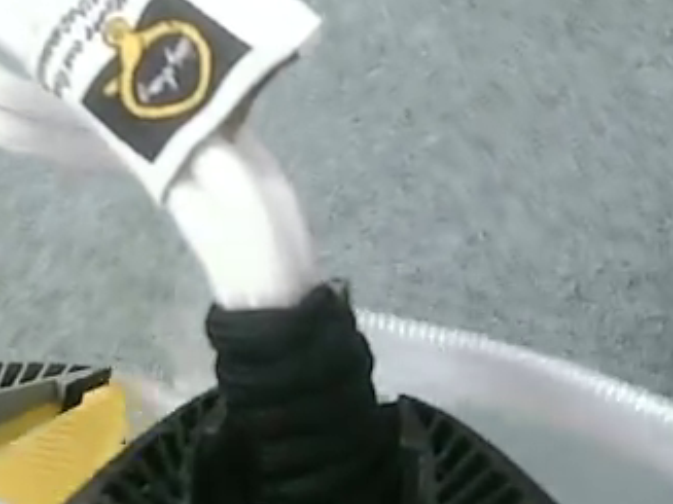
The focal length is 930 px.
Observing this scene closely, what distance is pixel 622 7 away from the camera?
1.289 ft

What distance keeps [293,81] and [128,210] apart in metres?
0.09

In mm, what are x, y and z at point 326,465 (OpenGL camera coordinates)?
(-1, -28, -120)

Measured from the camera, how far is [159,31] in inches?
4.56

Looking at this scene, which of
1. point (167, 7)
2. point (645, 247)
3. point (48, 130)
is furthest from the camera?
point (645, 247)

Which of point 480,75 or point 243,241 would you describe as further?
point 480,75

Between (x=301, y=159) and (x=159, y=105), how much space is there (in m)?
0.27

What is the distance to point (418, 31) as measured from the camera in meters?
0.40

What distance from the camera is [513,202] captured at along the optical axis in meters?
0.37

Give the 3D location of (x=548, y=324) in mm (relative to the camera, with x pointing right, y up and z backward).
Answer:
(80, -27, -350)

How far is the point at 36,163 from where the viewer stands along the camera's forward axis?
403mm

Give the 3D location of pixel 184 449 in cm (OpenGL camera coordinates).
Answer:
(-1.9, -2.4, -11.5)

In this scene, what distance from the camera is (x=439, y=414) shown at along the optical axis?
12.6 cm

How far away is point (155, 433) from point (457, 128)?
28.5 centimetres

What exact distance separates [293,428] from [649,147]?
29.1 centimetres

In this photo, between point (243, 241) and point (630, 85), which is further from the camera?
point (630, 85)

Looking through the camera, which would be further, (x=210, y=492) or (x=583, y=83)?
(x=583, y=83)

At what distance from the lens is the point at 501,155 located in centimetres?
37.7

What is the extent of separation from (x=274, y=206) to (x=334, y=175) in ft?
0.87

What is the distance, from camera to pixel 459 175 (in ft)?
1.23

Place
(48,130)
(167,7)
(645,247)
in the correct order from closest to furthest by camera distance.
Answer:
1. (167,7)
2. (48,130)
3. (645,247)

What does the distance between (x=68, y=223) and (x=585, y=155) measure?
0.697ft

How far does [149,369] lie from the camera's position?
1.193ft
